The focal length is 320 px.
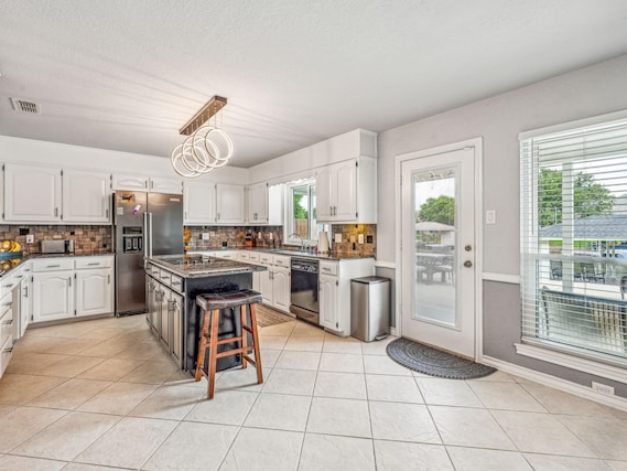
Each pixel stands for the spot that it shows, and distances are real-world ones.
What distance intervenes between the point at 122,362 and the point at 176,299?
88cm

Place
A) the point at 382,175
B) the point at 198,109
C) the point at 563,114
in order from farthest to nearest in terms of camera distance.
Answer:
the point at 382,175, the point at 198,109, the point at 563,114

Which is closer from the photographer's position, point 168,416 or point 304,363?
point 168,416

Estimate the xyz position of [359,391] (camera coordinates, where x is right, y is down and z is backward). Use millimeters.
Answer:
(351, 1187, -2487)

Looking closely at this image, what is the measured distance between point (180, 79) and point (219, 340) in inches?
81.2

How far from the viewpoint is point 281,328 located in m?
4.02

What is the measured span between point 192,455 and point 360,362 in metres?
1.67

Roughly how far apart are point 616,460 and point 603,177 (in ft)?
5.84

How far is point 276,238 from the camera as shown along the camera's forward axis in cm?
590

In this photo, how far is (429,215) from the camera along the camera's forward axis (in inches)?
136

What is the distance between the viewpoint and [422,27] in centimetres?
193

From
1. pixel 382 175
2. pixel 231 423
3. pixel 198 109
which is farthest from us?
pixel 382 175

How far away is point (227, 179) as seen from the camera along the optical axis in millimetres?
5804

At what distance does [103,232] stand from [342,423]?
14.9ft

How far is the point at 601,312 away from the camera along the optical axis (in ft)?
7.87

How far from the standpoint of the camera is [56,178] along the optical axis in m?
4.28

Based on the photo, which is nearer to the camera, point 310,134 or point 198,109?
point 198,109

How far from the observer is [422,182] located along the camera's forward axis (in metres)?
3.50

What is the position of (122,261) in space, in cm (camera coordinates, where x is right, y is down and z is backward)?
(-265, 37, -443)

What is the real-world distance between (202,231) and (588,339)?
5.34 metres

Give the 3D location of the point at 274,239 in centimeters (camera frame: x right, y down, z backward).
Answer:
(-71, 8, -592)

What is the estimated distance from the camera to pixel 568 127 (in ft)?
8.17

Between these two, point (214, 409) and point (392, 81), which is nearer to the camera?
point (214, 409)
